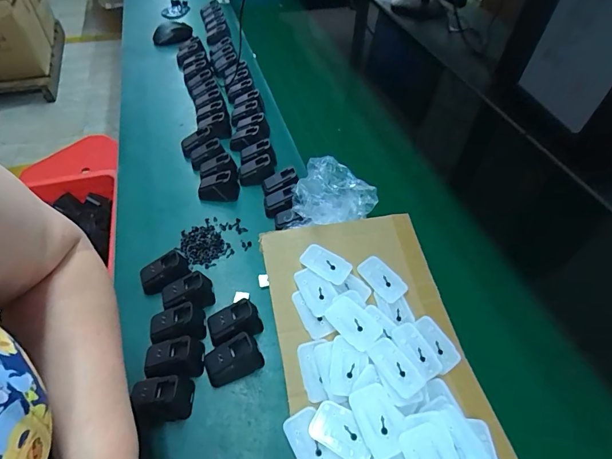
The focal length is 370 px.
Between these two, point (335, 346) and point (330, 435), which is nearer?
point (330, 435)

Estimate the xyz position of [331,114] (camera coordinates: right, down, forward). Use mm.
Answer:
(126, -563, 1817)

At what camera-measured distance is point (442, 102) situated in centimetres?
99.5

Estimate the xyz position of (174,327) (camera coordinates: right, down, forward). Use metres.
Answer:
(-0.167, 0.124, 0.473)

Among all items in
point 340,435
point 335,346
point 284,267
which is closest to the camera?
point 340,435

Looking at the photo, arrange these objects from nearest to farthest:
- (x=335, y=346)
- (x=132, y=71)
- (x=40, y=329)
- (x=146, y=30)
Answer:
(x=40, y=329) → (x=335, y=346) → (x=132, y=71) → (x=146, y=30)

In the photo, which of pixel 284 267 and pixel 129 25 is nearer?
pixel 284 267

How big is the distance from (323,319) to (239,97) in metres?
0.555

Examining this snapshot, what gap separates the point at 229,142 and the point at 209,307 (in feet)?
1.179

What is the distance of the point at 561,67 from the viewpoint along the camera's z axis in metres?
0.748

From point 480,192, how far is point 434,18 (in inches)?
24.00

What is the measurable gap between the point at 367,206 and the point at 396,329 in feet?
0.631

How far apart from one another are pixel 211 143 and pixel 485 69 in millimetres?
743

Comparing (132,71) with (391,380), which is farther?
(132,71)

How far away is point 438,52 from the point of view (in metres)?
1.052

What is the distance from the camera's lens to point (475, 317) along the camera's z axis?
1.035 meters

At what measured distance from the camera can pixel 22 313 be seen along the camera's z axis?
10.30 inches

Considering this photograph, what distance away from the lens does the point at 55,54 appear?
7.186 feet

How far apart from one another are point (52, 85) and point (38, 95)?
0.111 metres

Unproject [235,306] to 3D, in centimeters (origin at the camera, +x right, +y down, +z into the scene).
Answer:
(-9.3, 10.1, 48.9)

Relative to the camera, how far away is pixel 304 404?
0.437 meters

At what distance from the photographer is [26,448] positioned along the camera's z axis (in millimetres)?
184

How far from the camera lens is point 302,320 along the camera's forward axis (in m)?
0.487
